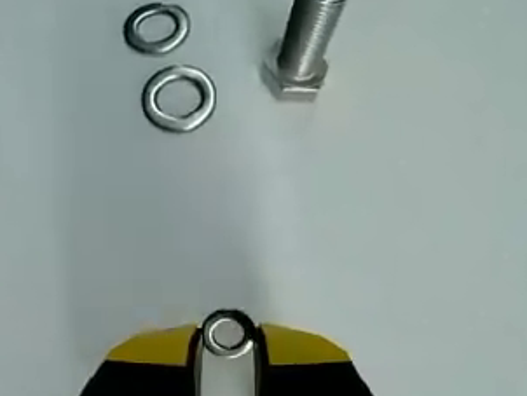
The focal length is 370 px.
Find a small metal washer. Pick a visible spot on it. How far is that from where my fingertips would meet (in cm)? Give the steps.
Where the fingertips would meet: at (244, 314), depth ≈ 12.8 cm
Small metal washer: at (178, 72), depth ≈ 18.3 cm
Ahead = object depth − fingertip depth = 18.3 − 12.8 = 5.5 cm
Right of the fingertips ≈ -2.9 cm
Down from the fingertips ≈ -10.2 cm
Straight-line distance = √(ahead² + right² + down²) = √(5.5² + (-2.9)² + (-10.2)²) = 11.9 cm
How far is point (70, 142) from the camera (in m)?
0.173
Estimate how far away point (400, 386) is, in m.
0.135
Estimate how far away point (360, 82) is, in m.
0.184
